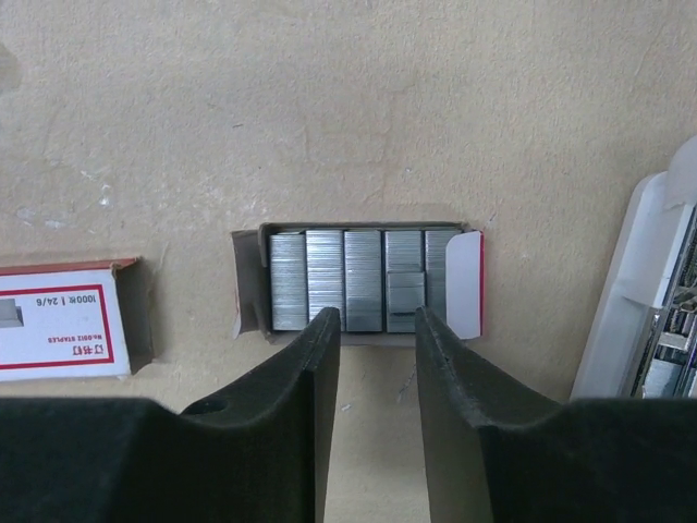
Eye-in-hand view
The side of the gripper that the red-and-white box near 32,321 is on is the left.
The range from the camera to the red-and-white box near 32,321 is 15.6 cm.
